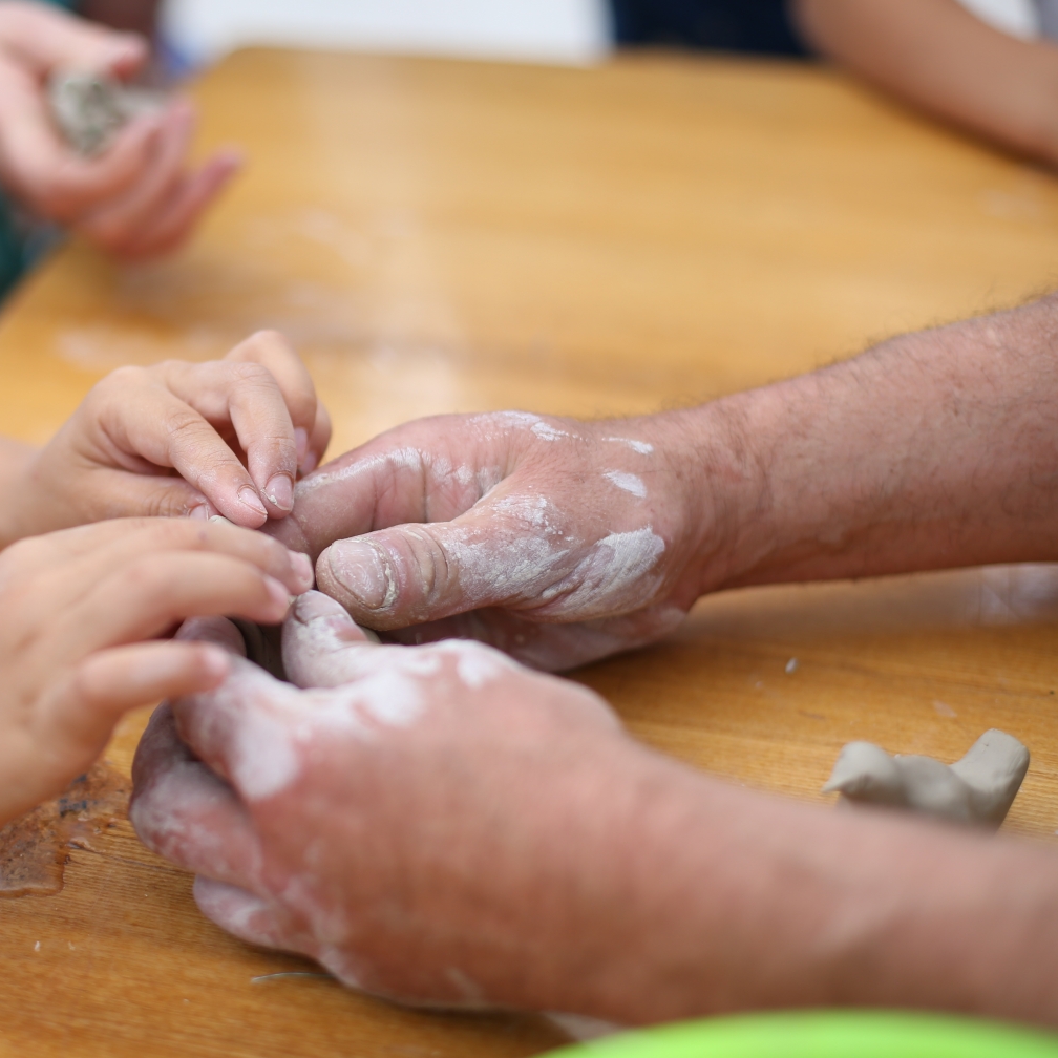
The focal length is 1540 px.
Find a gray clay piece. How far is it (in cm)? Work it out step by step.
Pixel: (935, 780)
Edges: (826, 781), (1021, 781)
Apparent size = 1021 - 826 = 195 px
Actual size: about 4.5 cm
Depth = focal length * actual size / apparent size = 1540 * 4.5 / 195 = 35.5 cm
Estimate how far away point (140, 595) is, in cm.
33.7
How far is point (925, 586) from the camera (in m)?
0.454
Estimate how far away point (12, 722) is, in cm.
34.0
